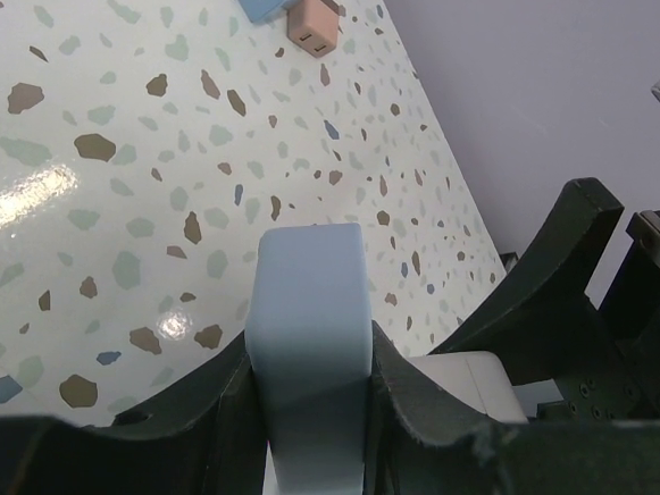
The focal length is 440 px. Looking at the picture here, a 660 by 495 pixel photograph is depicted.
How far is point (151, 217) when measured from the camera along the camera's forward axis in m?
0.264

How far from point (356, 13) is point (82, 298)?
0.396 m

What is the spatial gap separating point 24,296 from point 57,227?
0.037 metres

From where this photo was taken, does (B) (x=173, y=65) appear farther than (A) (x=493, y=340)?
Yes

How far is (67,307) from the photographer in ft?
0.731

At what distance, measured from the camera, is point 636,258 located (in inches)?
6.04

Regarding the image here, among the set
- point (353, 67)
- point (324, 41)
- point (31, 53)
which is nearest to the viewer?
point (31, 53)

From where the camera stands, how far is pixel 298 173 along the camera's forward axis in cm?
36.1

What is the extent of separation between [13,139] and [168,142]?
0.083 metres

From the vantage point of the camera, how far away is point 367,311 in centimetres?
10.2

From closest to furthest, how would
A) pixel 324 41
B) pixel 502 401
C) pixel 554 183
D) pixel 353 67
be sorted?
1. pixel 502 401
2. pixel 324 41
3. pixel 353 67
4. pixel 554 183

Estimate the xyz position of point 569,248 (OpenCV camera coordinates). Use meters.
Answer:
(0.083, 0.000, 0.150)

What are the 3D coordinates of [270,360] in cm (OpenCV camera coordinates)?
(-1.3, 2.5, 9.9)

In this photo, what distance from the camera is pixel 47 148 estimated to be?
22.9cm

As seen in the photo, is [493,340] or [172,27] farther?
[172,27]

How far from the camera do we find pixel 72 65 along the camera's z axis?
0.804ft

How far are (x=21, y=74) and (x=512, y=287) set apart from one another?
0.255 m

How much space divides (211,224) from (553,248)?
0.210 meters

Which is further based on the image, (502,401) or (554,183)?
(554,183)

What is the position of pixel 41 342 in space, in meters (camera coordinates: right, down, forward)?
(-0.137, 0.045, 0.212)

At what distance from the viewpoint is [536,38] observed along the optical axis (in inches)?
19.49

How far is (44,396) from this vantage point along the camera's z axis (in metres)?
0.209

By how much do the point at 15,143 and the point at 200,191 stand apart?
10.1 cm
